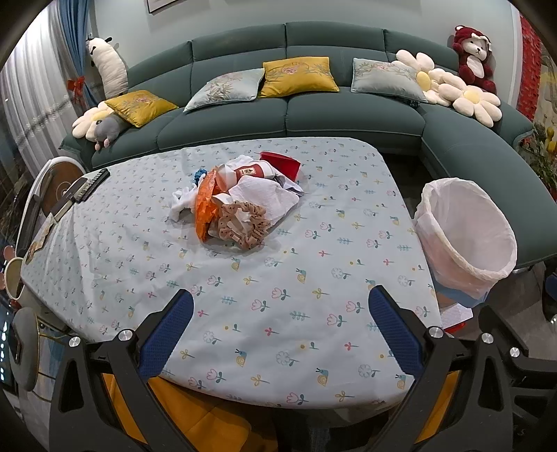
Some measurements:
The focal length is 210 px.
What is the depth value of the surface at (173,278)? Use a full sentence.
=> In this image, the depth of the surface at (173,278) is roughly 0.299 m.
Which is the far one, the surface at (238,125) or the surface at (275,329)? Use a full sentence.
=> Comparing how far the surface at (238,125) and the surface at (275,329) are from the camera, the farther is the surface at (238,125).
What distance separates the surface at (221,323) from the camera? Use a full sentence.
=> The distance between the lens and the surface at (221,323) is 0.250 m.
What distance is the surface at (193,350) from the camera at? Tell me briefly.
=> The surface at (193,350) sits 0.224 m from the camera.
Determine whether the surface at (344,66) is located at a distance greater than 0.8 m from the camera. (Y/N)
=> Y
